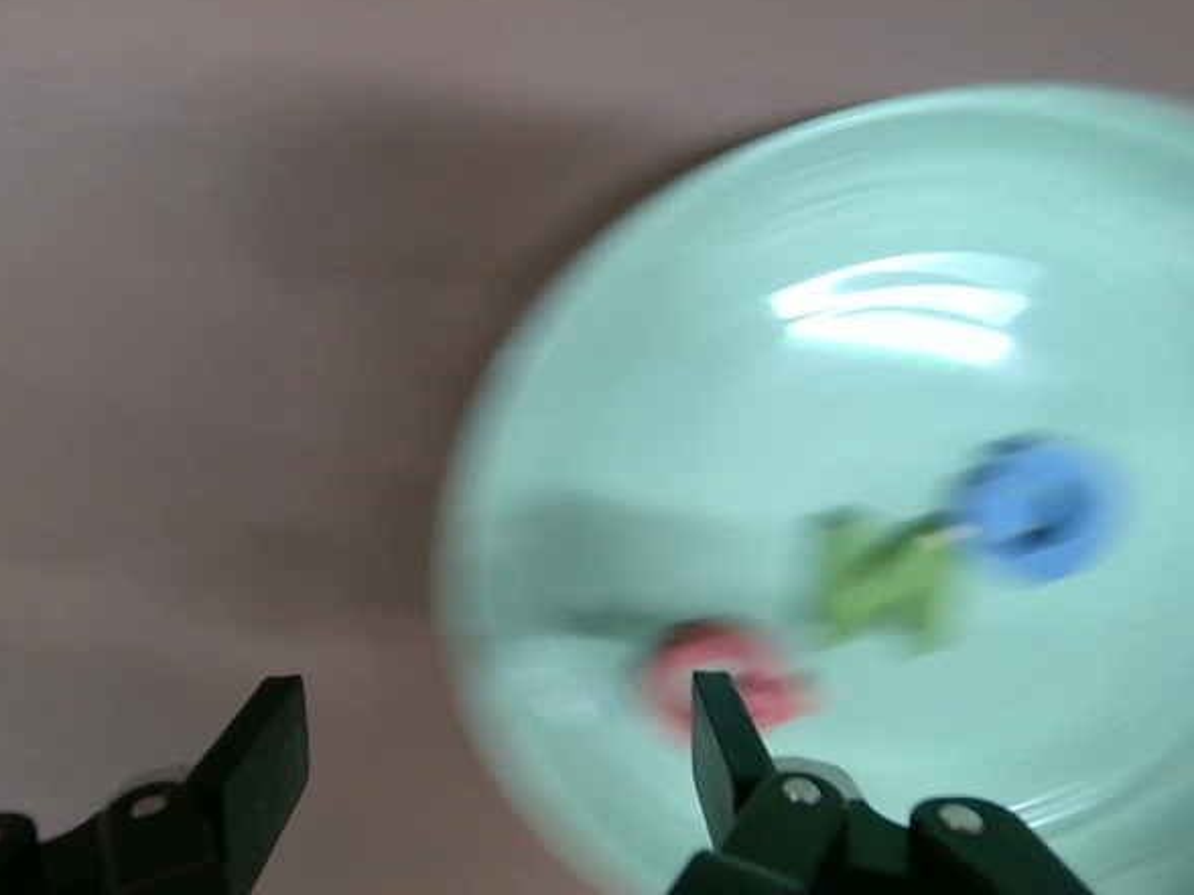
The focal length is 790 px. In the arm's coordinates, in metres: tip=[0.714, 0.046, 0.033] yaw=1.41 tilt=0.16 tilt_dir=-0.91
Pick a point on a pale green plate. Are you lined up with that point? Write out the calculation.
Pale green plate: pixel (898, 285)
Going straight down, the gripper lands at: (507, 660)
Offset right in the picture ≈ 0.084 m
Offset up in the picture ≈ 0.083 m
Picture right, in the arm's axes = (cos(yaw), sin(yaw)) = (cos(1.41), sin(1.41)) = (0.160, 0.987)
Picture up, in the arm's axes = (-sin(yaw), cos(yaw)) = (-0.987, 0.160)
Move = offset right · picture right + offset up · picture up = 0.084 · (0.160, 0.987) + 0.083 · (-0.987, 0.160) = (-0.068, 0.096) m
Target = tip + move = (0.714, 0.046) + (-0.068, 0.096) = (0.646, 0.142) m
Distance to move = √((-0.068)² + 0.096²) = 0.118 m
Lined up (within 0.02 m)? 0.118 ≥ 0.02, so no
